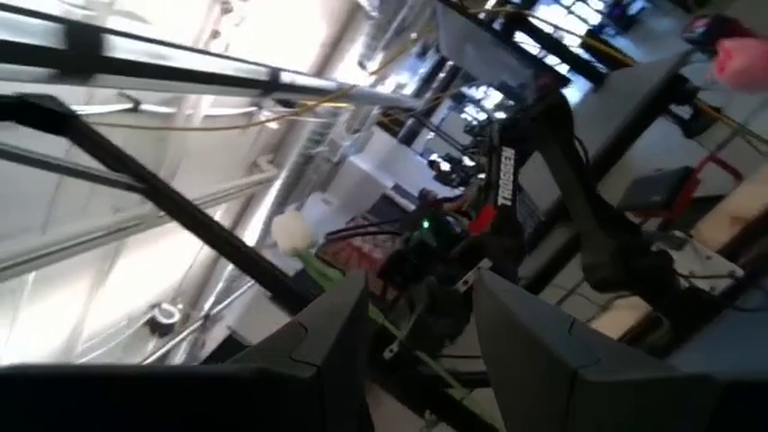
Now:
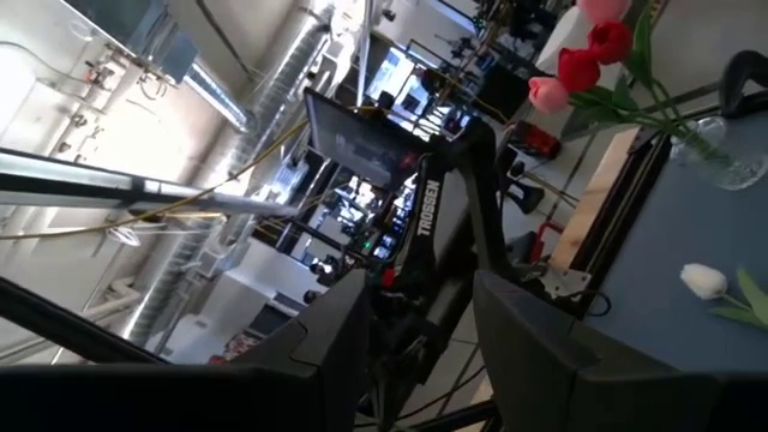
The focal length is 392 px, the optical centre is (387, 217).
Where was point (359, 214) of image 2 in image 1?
[484, 115]
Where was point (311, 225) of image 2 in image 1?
[434, 120]
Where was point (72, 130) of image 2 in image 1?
[222, 17]
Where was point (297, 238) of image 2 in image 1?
[418, 131]
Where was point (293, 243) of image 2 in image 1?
[414, 135]
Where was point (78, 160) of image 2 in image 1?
[227, 49]
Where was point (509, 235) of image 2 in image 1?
[656, 166]
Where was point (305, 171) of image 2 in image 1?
[435, 60]
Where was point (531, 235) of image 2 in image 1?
[685, 170]
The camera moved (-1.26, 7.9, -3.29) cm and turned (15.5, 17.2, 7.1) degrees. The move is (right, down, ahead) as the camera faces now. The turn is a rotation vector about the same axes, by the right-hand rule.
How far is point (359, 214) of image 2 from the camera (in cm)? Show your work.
Same point in image 1: (484, 115)
Lens distortion: small
Corrected for the turn = (484, 115) rotated by (-15.5, -17.2, -7.1) degrees = (357, 221)
Disparity in y = 221 - 214 = 7 px, too small to triangulate
Estimated depth ≈ 460.7 cm
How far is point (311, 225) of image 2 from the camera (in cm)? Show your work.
Same point in image 1: (434, 120)
Lens distortion: small
Corrected for the turn = (434, 120) rotated by (-15.5, -17.2, -7.1) degrees = (310, 230)
Disparity in y = 230 - 225 = 5 px, too small to triangulate
Estimated depth ≈ 487.0 cm
